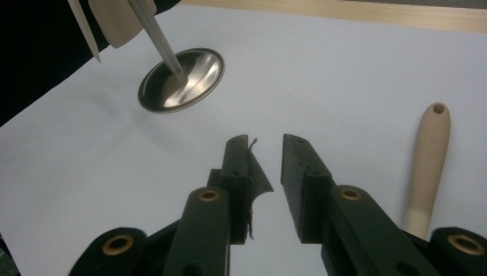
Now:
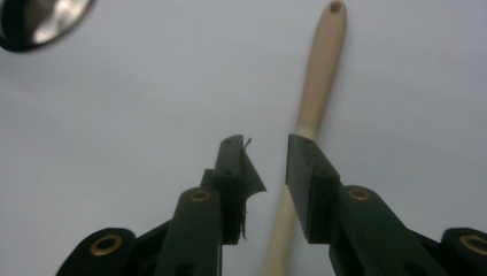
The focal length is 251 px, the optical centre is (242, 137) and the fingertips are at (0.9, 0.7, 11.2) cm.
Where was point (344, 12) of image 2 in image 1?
[447, 114]
